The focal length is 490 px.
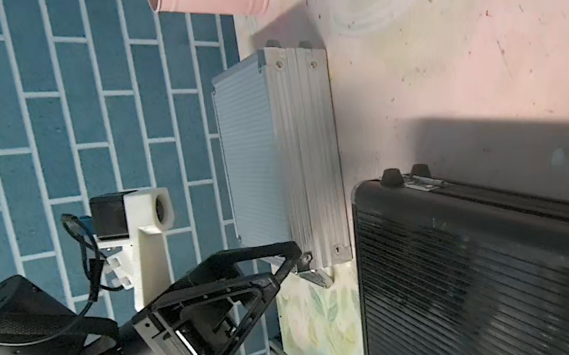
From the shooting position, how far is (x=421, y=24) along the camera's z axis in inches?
14.07

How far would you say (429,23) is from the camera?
0.350 metres

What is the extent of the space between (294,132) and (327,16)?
0.109 m

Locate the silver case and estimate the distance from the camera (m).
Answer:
(266, 158), 0.519 m

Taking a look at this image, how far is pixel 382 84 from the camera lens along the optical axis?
0.417 m

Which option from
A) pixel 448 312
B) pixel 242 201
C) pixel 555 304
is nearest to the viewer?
pixel 555 304

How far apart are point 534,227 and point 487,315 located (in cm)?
6.0

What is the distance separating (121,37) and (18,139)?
16.8 cm

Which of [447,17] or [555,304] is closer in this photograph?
[555,304]

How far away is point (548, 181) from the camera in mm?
260

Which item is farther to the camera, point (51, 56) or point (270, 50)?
point (51, 56)

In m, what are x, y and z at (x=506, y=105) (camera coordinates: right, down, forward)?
(0.139, -0.044, 0.288)

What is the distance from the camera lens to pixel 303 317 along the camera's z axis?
67.5cm

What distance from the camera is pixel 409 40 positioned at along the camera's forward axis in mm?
374

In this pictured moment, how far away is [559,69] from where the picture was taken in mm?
246

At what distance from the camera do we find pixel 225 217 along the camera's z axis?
80.2 centimetres

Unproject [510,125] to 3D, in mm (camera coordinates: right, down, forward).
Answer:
(141, -32, 286)
